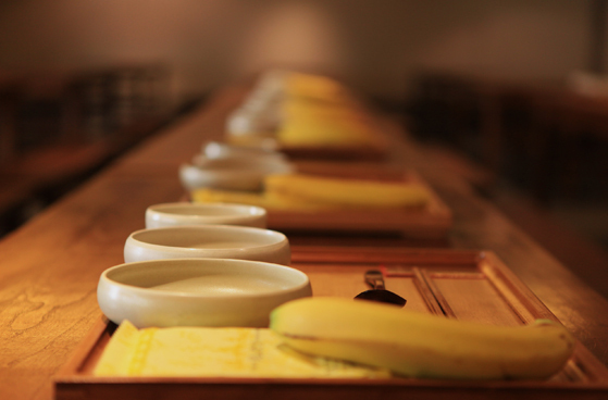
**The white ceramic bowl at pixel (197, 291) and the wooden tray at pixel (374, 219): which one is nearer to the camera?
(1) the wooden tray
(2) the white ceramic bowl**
2

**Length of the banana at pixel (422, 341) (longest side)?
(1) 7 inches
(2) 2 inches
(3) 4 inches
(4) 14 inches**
1

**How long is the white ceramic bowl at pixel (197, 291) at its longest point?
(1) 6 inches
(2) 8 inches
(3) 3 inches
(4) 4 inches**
1

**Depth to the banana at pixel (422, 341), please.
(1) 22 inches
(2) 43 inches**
1

